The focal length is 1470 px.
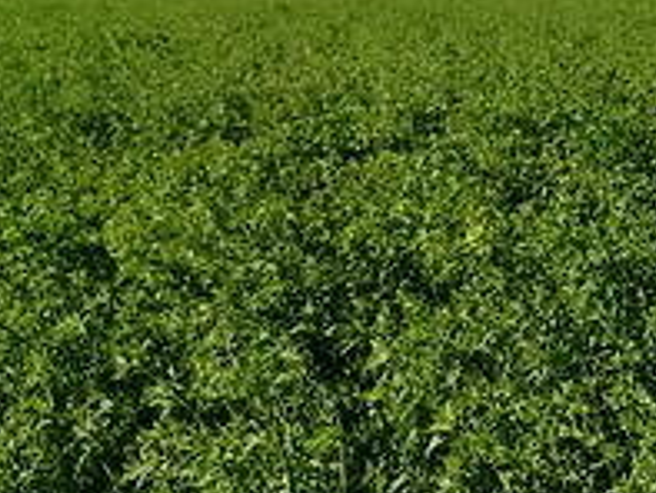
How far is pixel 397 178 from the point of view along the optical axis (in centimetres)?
1176

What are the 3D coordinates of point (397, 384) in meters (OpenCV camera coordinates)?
(0.29, 0.57, 6.14)

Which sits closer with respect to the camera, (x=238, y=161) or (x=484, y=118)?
(x=238, y=161)

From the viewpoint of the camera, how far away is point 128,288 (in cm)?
890

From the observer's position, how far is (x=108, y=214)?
36.2 feet

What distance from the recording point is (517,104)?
16.1 meters

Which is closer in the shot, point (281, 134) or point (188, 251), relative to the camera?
point (188, 251)

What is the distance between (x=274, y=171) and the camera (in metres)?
13.0

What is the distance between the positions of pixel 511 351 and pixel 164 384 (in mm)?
1546

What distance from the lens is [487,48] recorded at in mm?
26198

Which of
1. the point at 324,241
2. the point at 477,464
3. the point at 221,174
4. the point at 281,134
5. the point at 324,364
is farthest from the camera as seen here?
the point at 281,134

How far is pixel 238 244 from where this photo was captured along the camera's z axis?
917 centimetres

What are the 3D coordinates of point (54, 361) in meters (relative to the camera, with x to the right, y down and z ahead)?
(-1.23, 0.52, 7.21)

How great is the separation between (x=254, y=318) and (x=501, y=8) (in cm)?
3869

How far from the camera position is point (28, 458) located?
5850 millimetres

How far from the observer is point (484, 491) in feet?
17.7

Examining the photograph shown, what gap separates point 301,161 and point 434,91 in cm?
456

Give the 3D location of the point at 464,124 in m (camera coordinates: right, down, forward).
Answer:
(1.39, -1.24, 15.07)

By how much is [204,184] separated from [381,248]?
3.10 m

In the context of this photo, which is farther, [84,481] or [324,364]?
[324,364]

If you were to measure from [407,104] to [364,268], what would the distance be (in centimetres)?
776

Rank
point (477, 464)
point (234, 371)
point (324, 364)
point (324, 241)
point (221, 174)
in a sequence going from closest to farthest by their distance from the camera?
1. point (477, 464)
2. point (234, 371)
3. point (324, 364)
4. point (324, 241)
5. point (221, 174)

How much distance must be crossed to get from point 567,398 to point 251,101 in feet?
38.6
